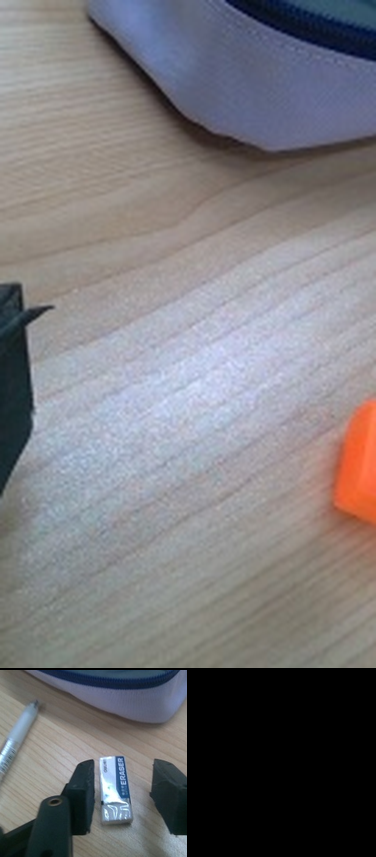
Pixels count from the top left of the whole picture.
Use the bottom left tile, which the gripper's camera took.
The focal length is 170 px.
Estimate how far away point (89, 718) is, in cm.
15.2
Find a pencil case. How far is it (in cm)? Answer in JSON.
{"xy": [120, 696], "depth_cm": 11.7}
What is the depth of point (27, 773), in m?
0.123
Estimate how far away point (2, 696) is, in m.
0.173
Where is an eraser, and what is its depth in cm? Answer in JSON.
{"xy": [116, 788], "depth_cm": 10.3}
